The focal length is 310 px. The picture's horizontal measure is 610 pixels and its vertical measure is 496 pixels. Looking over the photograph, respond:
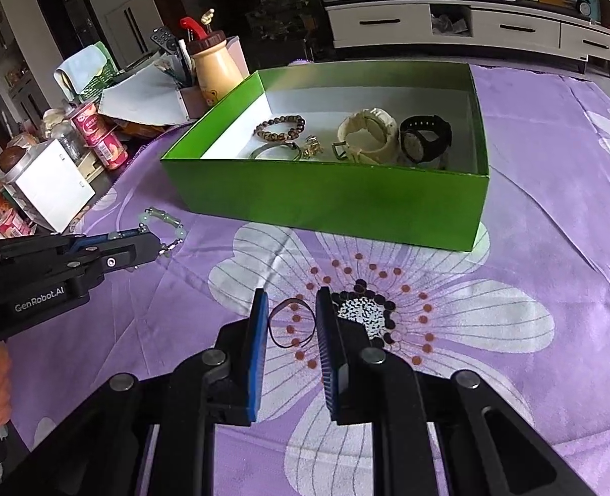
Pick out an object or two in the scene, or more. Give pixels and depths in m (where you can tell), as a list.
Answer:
- thin dark hair tie [294, 324]
- box [328, 193]: 0.217 m

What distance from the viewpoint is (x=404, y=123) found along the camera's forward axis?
29.9 centimetres

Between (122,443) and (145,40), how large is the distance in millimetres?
3092

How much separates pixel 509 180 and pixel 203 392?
0.297 m

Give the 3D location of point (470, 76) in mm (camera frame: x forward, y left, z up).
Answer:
(248, -172, 169)

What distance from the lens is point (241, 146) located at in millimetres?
374

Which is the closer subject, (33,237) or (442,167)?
(33,237)

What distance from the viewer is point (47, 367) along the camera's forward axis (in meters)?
0.224

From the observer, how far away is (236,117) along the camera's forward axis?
351 millimetres

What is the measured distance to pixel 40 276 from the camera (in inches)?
3.82

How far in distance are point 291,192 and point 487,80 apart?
1.279 feet

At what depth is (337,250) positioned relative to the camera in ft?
0.804

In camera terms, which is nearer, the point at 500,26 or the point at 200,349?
the point at 200,349

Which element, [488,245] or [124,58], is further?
[124,58]

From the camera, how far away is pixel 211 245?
0.920ft

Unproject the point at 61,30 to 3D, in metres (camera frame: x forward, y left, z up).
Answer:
(2.118, 2.909, 2.504)

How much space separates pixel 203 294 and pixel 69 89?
55.9 cm

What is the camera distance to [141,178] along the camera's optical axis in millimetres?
397
